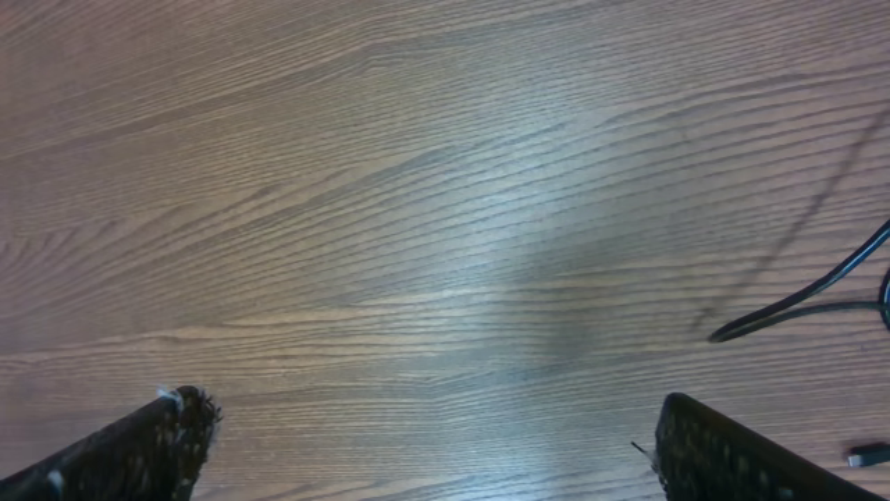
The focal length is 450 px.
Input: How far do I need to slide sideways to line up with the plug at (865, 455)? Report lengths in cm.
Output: About 30.4cm to the right, I think.
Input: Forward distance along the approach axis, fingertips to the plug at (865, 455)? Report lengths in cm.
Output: Around 16.2cm to go.
